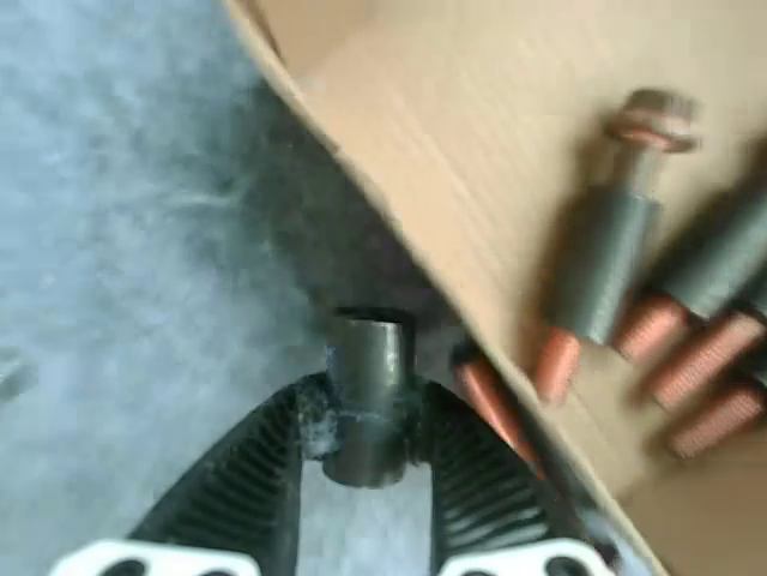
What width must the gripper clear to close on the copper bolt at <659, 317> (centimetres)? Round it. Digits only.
1
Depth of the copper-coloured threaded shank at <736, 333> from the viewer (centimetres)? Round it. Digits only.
13
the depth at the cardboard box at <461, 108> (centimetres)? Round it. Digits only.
12
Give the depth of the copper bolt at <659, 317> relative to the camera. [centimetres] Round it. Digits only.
13
